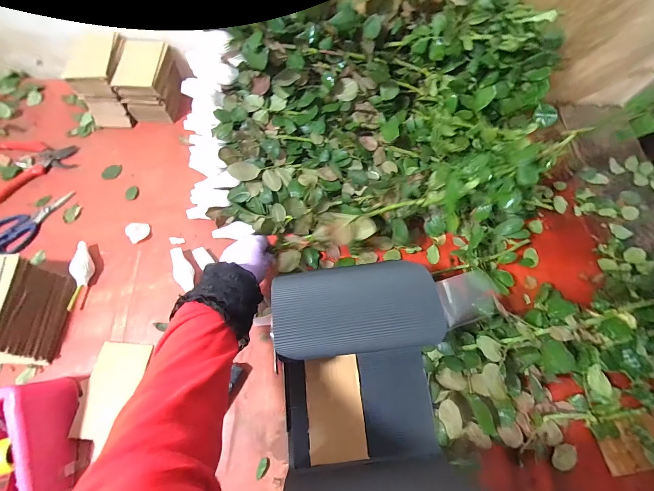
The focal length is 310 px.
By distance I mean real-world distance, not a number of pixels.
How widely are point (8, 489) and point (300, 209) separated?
52.1 centimetres

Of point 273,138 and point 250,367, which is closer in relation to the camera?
point 250,367

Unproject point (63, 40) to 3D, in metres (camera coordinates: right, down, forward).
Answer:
(-0.554, -0.431, 0.649)

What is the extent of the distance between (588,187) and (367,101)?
1.769 ft

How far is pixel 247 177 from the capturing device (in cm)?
56.3

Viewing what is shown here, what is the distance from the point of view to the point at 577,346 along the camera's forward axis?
0.521 m

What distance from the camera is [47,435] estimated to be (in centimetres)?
44.2

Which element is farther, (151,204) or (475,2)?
(151,204)

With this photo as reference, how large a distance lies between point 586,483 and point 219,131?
0.842 meters

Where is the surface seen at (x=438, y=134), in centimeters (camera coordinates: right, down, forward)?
(22.0, -21.9, 60.9)

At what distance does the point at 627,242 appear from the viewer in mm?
635

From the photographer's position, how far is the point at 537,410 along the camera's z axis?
484 mm

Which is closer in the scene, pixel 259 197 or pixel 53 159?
pixel 259 197

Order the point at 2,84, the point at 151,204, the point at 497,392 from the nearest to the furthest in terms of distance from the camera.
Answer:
the point at 497,392
the point at 151,204
the point at 2,84

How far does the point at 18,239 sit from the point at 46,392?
0.996 feet

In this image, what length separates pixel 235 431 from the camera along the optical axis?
19.12 inches

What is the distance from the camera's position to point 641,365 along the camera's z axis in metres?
0.504

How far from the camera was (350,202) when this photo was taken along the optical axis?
566mm

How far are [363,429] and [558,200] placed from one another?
24.32 inches

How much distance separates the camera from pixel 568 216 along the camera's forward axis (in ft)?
2.171

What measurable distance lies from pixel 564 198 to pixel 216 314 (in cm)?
73.5

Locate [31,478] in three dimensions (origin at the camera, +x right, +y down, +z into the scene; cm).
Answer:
(-38.9, 30.5, 40.6)

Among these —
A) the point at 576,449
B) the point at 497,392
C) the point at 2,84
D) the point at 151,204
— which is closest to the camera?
the point at 497,392
